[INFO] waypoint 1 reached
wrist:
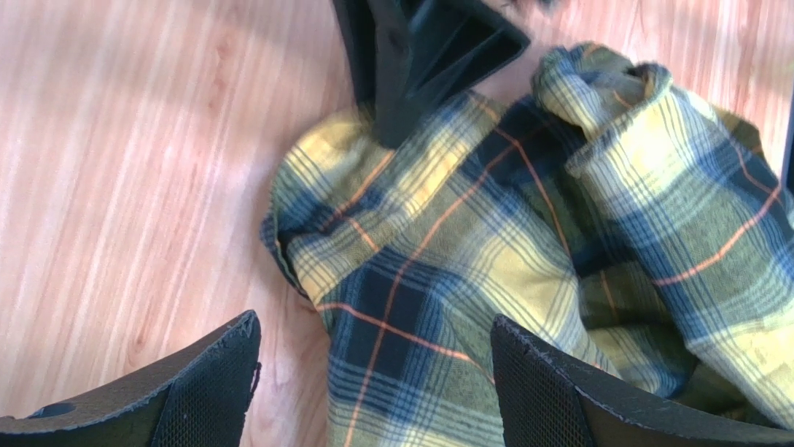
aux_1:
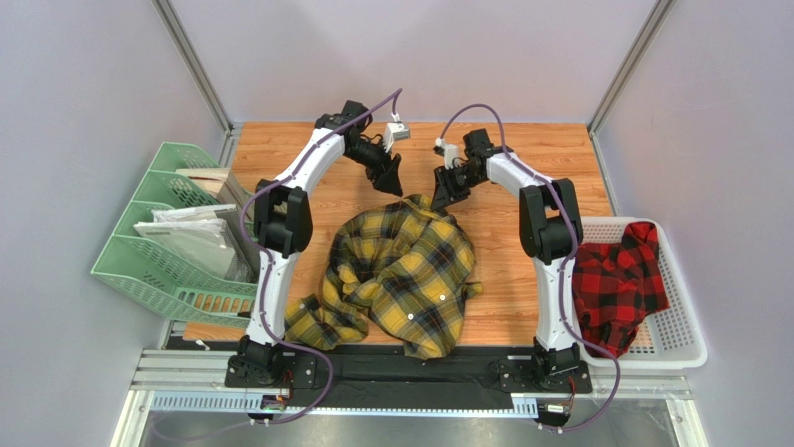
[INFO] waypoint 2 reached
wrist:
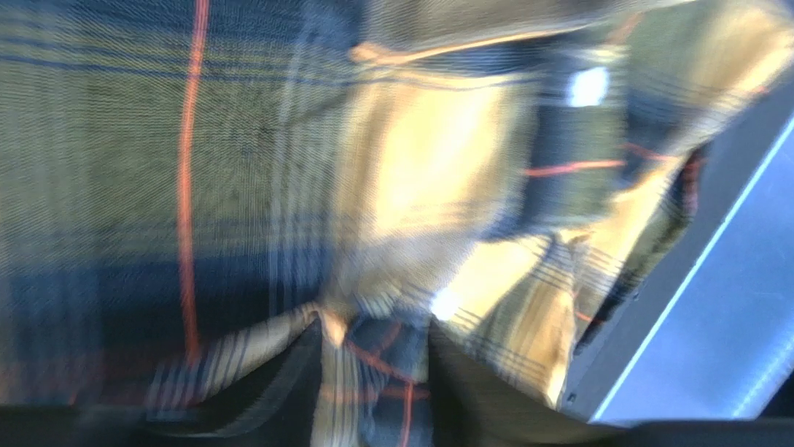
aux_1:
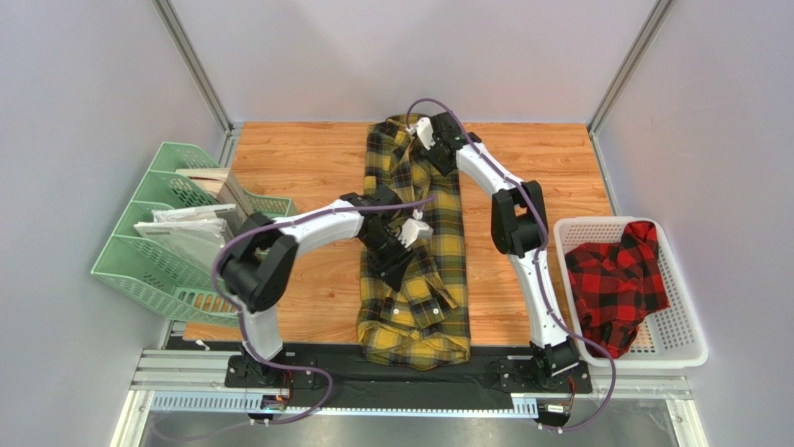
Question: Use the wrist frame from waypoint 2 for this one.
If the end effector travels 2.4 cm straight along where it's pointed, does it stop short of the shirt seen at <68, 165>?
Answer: No.

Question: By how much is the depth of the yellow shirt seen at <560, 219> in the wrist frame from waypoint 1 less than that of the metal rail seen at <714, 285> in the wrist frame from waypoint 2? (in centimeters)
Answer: 7.8 cm.

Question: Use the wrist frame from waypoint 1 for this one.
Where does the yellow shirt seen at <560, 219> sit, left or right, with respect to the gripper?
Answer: Right.

